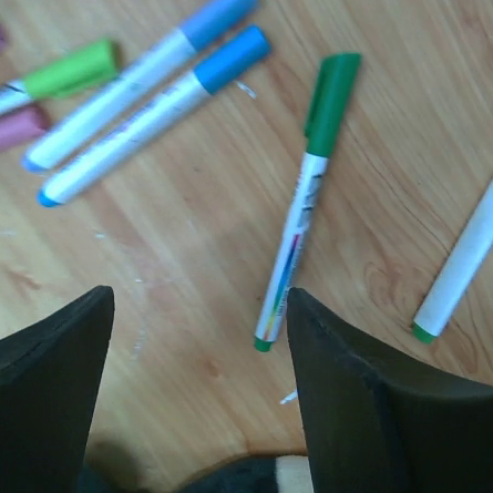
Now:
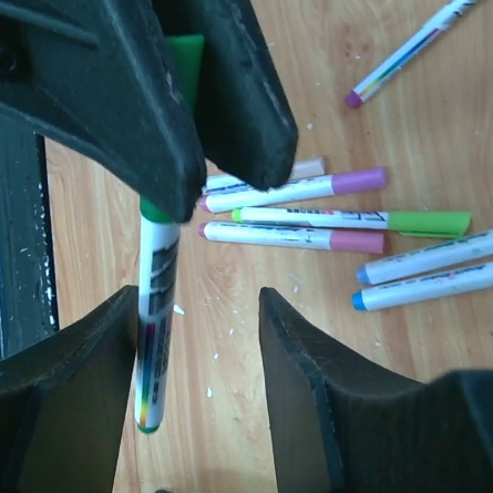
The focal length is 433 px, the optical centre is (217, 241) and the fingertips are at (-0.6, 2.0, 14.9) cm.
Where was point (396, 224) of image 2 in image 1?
[37, 89]
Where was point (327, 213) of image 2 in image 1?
out of view
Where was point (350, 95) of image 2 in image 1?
out of view
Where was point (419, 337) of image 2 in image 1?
[133, 207]
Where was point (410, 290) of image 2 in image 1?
[93, 161]
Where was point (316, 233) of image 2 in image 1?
out of view
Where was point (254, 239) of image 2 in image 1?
out of view
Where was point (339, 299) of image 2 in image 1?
[36, 206]
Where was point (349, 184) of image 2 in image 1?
out of view
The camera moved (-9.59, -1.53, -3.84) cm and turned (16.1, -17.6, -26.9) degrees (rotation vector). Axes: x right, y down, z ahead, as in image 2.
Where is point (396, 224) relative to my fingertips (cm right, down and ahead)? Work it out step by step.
In image 1: (37, 89)
Lens distortion: small
Corrected for the turn = (37, 89) rotated by (-16.1, 17.6, 26.9) degrees = (232, 190)
Shift in x = 232 - 396 = -164 px
Pixels from centre = 232 - 217 = 15 px
Depth = (focal length * move right - pixels from centre * move ahead) / shift = (433 * (-9.59) - 15 * (-3.84)) / (-164) = (-4152.47 - (-57.6)) / (-164) = -4094.87 / (-164) = 25.0 cm
Right of the camera = (x - centre x) * depth / focal length = (396 - 217) * 25.0 / 433 = 10.3 cm
Down from the camera = (y - centre y) * depth / focal length = (224 - 241) * 25.0 / 433 = -1.0 cm
Offset = (right, down, depth) - fingertips = (10.3, -1.0, 25.0) - (-0.6, 2.0, 14.9) = (10.9, -3.0, 10.1) cm
Would closing now pinch that exact spot? no
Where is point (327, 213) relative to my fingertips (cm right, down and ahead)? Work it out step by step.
In image 1: out of view, so can't triangulate
Depth by eye: about 26.5 cm
Right of the camera = (x - centre x) * depth / focal length = (327 - 217) * 26.5 / 433 = 6.7 cm
Down from the camera = (y - centre y) * depth / focal length = (213 - 241) * 26.5 / 433 = -1.7 cm
Offset = (right, down, depth) - fingertips = (6.7, -1.7, 26.5) - (-0.6, 2.0, 14.9) = (7.3, -3.7, 11.6) cm
Would closing now pinch that exact spot? no
